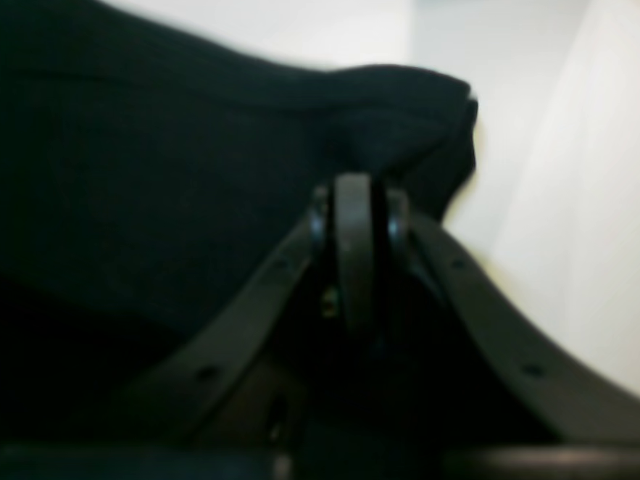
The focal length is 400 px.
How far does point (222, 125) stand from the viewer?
0.180m

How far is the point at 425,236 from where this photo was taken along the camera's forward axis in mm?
92

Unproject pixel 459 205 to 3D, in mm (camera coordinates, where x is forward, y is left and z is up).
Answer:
(230, -84, 21)

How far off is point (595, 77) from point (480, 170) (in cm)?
12.9

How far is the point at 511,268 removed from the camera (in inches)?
9.32

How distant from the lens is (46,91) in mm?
167

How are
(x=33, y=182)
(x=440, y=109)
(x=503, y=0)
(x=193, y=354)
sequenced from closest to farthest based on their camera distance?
(x=193, y=354) < (x=33, y=182) < (x=440, y=109) < (x=503, y=0)

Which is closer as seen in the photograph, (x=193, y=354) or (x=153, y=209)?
(x=193, y=354)

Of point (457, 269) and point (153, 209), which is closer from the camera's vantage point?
point (457, 269)

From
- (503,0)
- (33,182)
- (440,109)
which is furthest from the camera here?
(503,0)

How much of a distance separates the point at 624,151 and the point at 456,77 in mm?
150

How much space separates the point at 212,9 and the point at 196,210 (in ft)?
0.337

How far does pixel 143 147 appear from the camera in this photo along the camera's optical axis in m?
0.174

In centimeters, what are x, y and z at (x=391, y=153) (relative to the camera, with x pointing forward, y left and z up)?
(18.8, -3.5, 4.2)

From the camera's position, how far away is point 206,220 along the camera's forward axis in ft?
0.583

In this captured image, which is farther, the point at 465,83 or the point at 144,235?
the point at 465,83

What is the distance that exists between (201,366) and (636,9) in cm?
39.7

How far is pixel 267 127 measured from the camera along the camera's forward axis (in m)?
0.184

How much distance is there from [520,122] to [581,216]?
8.0cm

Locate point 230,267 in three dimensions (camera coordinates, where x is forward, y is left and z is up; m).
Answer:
(0.178, 0.038, -0.012)

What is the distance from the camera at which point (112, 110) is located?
171 mm

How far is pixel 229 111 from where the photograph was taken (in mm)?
181

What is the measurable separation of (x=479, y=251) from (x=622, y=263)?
127mm
